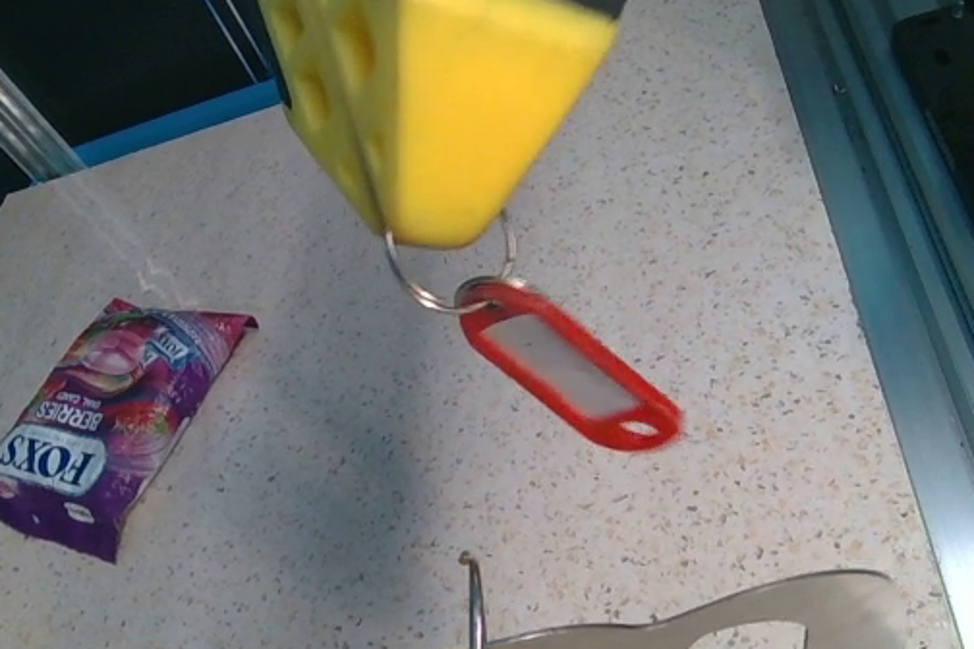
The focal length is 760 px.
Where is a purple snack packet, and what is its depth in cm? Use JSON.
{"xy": [103, 423], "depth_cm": 42.5}
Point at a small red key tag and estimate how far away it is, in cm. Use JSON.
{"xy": [528, 337], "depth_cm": 12.8}
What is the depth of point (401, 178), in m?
0.107
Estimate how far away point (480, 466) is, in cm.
35.1
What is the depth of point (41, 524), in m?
0.427
